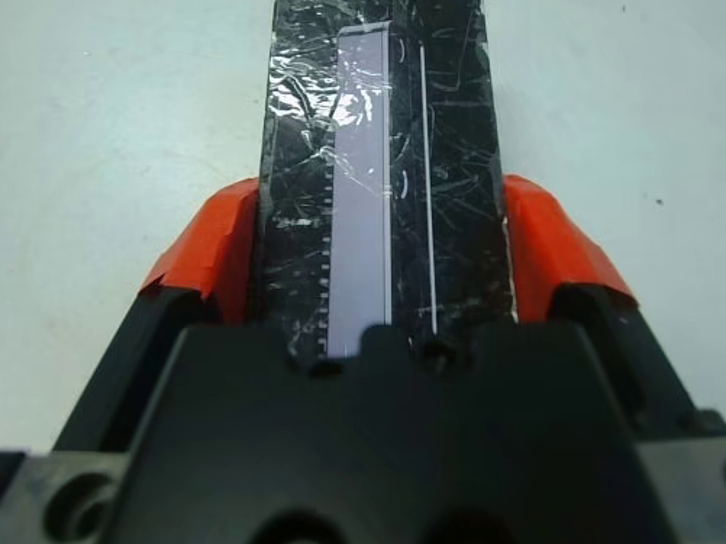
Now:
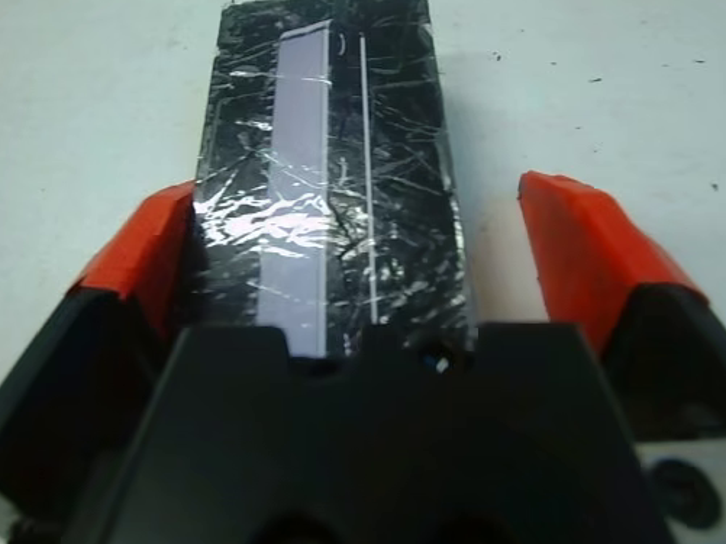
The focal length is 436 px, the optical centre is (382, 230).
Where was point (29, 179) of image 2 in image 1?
out of view
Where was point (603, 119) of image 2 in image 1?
out of view
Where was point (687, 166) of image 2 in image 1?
out of view
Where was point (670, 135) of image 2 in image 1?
out of view
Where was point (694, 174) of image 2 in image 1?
out of view
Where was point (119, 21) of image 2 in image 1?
out of view
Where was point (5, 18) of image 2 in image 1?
out of view
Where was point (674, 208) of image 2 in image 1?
out of view
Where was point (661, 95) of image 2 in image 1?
out of view
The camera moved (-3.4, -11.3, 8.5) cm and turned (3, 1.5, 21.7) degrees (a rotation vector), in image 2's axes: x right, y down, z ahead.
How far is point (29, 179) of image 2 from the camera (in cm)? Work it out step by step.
In image 1: out of view, so can't triangulate
Depth ~ 13.6 cm
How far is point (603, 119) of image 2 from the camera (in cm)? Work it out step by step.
In image 1: out of view, so can't triangulate
Depth ~ 12.9 cm
